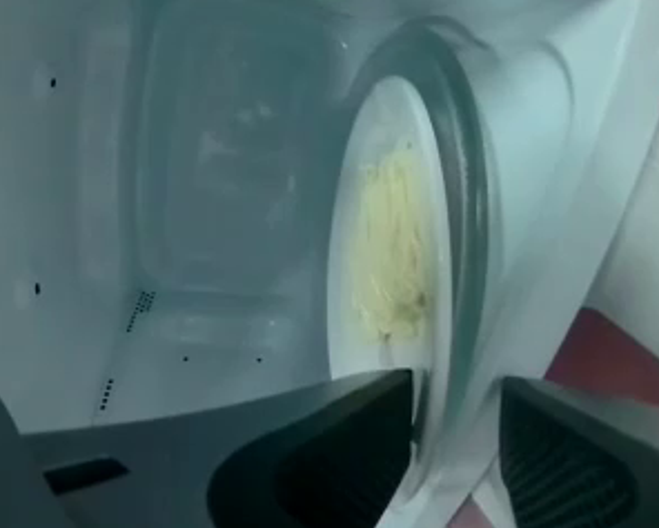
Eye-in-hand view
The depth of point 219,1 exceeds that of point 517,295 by 13.4cm.
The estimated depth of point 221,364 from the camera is 31.3cm.
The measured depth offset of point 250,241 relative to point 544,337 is 24.2cm.
